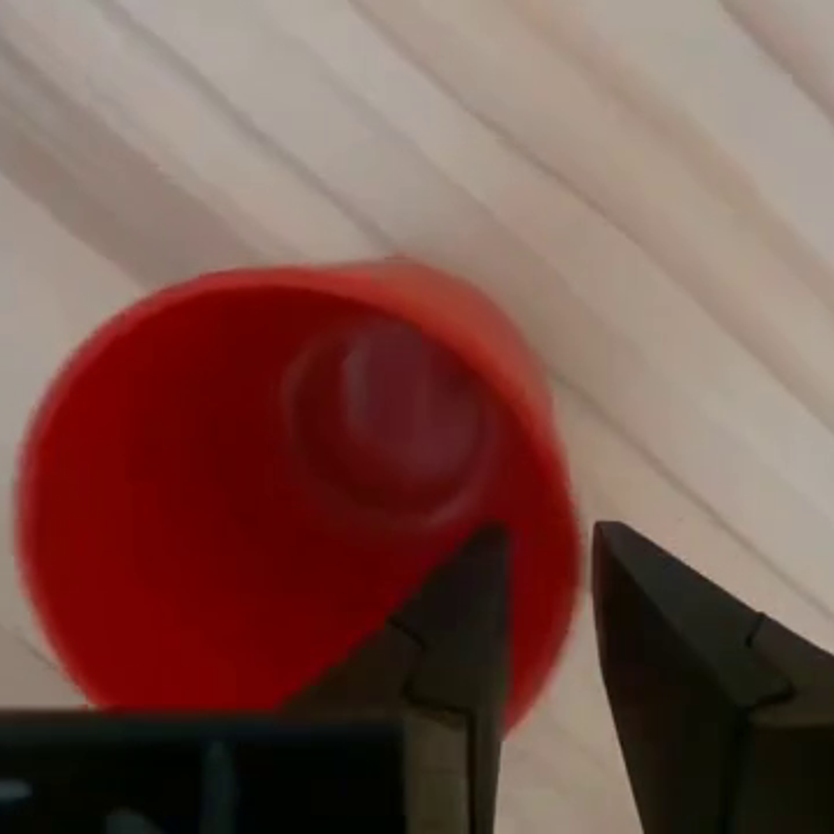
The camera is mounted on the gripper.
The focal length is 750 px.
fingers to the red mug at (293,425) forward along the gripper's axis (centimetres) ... 8.6
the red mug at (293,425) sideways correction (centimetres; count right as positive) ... -6.2
